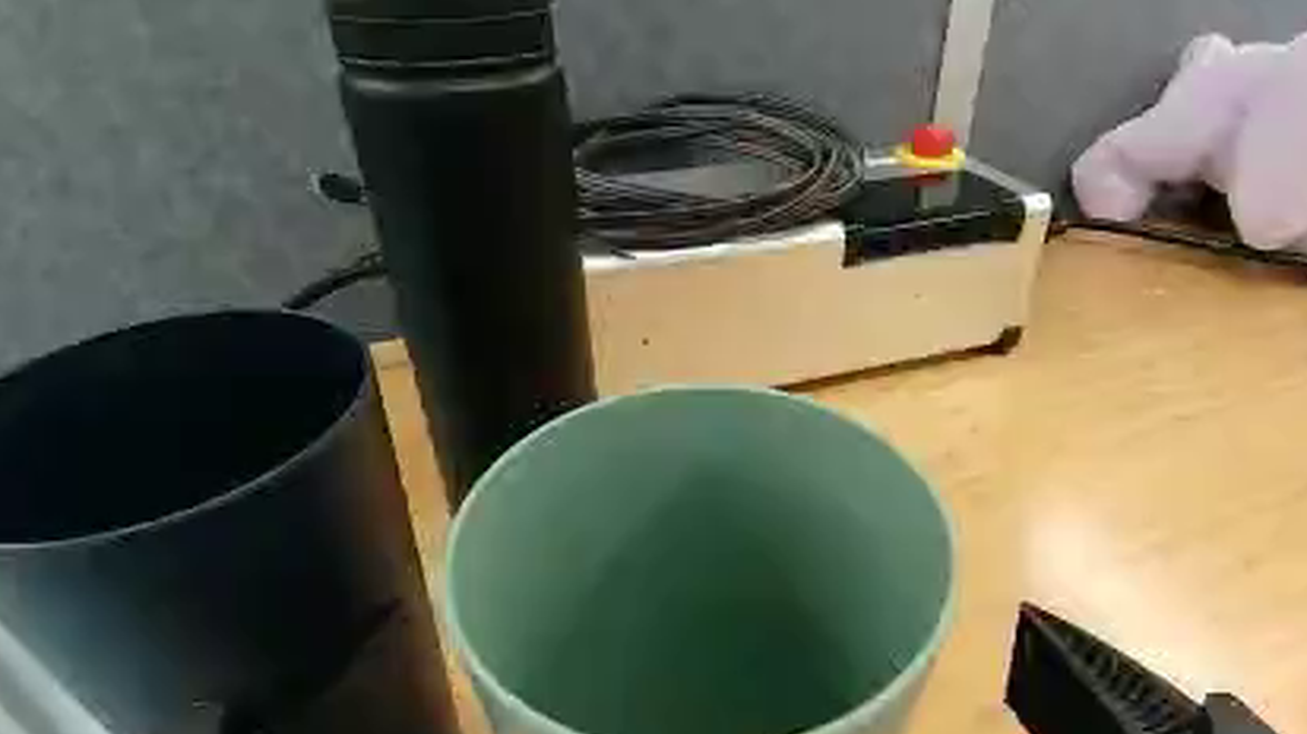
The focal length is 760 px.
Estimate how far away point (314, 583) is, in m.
0.16
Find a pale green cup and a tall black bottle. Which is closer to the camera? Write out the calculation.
Pale green cup: pixel (704, 577), depth: about 19.7 cm
Tall black bottle: pixel (444, 26), depth: about 22.3 cm
Depths: 19.7 < 22.3
Closer: pale green cup
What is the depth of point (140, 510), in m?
0.20
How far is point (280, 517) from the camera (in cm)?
14.6
